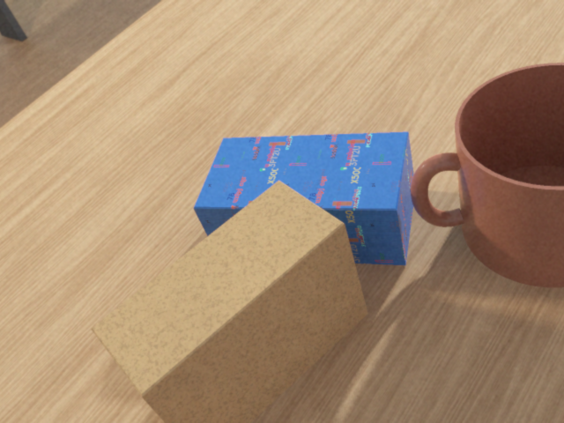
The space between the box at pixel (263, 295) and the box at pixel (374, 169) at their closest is 0.006 m.
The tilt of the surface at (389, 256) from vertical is 0 degrees.
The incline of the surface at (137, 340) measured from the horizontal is 0 degrees.
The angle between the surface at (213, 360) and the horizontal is 90 degrees.
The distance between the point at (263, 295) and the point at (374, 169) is 0.119 m.
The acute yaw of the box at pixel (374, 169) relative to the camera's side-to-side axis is 14 degrees.
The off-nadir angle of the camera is 45 degrees.
